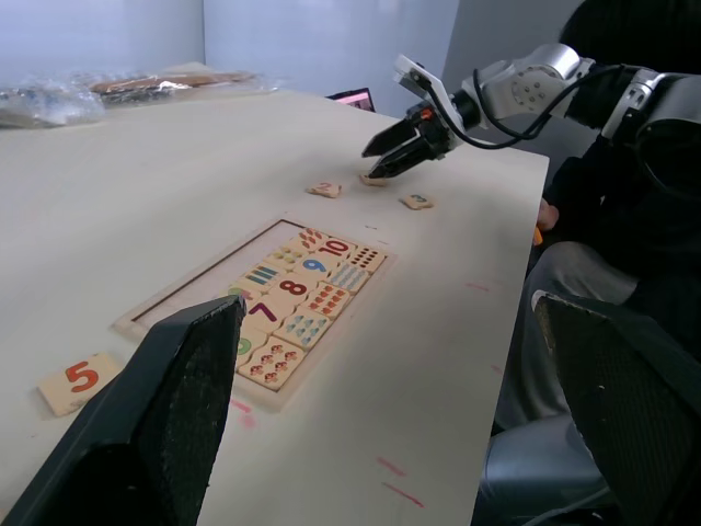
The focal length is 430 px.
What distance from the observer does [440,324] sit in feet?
1.05

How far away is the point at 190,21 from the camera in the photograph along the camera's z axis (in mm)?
1037

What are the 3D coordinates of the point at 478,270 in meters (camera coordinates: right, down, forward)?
(0.117, 0.006, 0.395)

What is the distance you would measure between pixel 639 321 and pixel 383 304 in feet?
0.85

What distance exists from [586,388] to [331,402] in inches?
7.25

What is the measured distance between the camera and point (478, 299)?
35.6cm

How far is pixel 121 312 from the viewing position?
283 mm

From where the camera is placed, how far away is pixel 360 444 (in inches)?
8.99

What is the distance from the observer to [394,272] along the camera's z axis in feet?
1.22

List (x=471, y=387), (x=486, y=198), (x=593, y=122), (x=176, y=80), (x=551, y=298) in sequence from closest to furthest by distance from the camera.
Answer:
(x=551, y=298) → (x=471, y=387) → (x=593, y=122) → (x=486, y=198) → (x=176, y=80)

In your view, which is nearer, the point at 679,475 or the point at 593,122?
the point at 679,475

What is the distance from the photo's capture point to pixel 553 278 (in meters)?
0.88

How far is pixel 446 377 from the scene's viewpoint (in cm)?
27.8

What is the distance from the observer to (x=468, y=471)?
22.5cm

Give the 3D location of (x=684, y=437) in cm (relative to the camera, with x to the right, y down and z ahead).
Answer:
(4.8, 2.5, 6.1)

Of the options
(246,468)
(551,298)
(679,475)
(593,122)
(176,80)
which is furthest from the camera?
(176,80)

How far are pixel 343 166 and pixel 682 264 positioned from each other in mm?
708

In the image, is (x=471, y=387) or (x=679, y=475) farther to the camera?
(x=471, y=387)

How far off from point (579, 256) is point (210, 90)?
0.78 m

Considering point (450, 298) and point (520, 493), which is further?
point (520, 493)

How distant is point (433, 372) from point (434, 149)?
285 mm

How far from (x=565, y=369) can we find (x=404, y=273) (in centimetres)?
28.5

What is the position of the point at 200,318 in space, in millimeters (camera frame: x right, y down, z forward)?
(-26, 10, 75)
